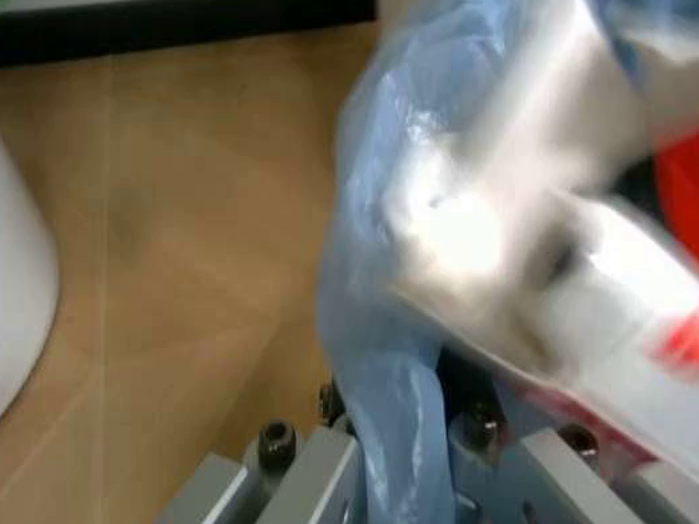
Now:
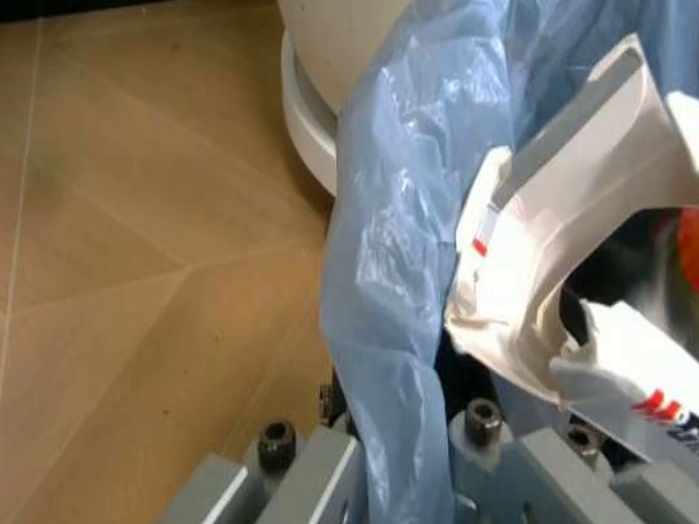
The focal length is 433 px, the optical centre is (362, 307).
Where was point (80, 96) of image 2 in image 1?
[152, 137]
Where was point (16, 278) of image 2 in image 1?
[105, 327]
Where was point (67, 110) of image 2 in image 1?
[140, 151]
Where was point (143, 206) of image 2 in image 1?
[225, 252]
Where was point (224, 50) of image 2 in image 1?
[291, 91]
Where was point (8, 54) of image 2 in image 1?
[78, 92]
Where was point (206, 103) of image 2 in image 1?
[277, 146]
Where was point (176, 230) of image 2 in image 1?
[260, 278]
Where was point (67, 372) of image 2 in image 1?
[164, 427]
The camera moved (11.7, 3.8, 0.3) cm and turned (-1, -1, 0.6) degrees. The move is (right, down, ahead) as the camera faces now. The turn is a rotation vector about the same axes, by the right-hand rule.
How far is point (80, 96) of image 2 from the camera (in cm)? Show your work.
In image 1: (152, 137)
Lens distortion: small, but non-square pixels can throw off triangulation
Estimated depth ≈ 64.2 cm
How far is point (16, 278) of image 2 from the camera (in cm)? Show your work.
In image 1: (105, 327)
Lens distortion: small
Corrected for the turn = (105, 327) rotated by (1, 1, -0.6) degrees = (115, 322)
Disparity in x = 115 - 16 = 99 px
Pixels from centre = 115 - 362 = -247 px
Depth = (focal length · move right - pixels from centre · move ahead) / disparity = (433 · 11.7 - (-247) · 0.3) / 99 = (5066.1 - (-74.1)) / 99 = 5140.2 / 99 = 51.9 cm
